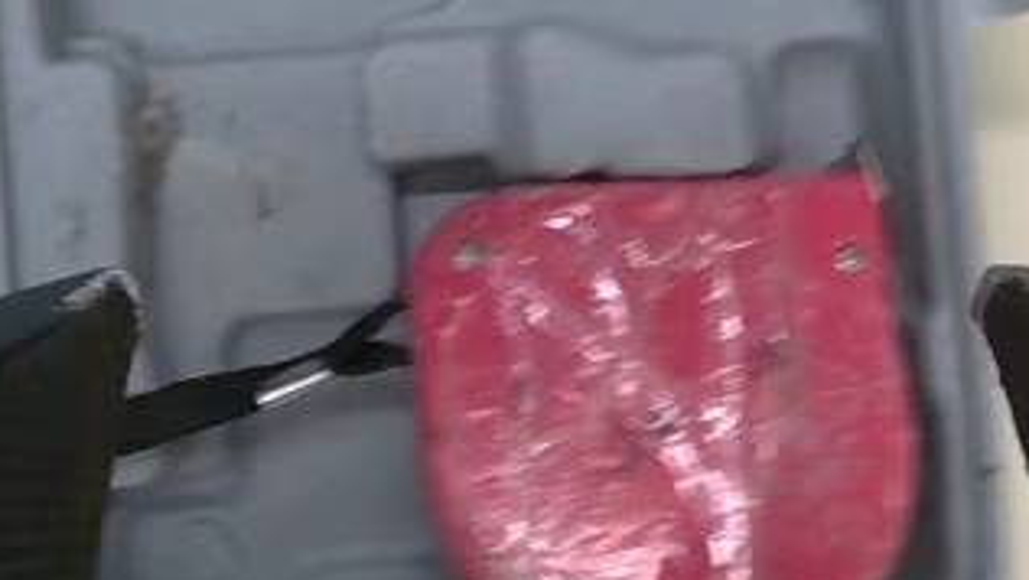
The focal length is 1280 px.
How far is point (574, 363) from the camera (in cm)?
14.3
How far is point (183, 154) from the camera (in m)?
0.161
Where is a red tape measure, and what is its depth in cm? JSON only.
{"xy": [669, 415], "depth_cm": 14.2}
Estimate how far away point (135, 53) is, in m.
0.161
